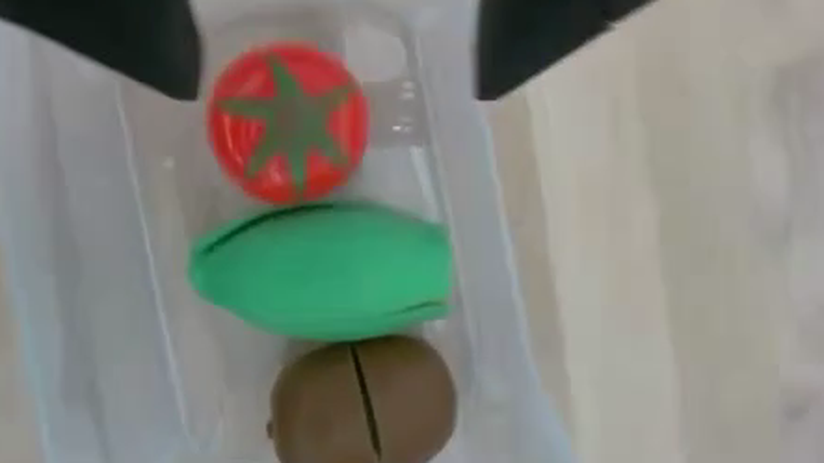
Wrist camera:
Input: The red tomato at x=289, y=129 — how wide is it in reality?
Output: 5.2 cm
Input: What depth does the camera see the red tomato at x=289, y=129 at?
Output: 19.7 cm
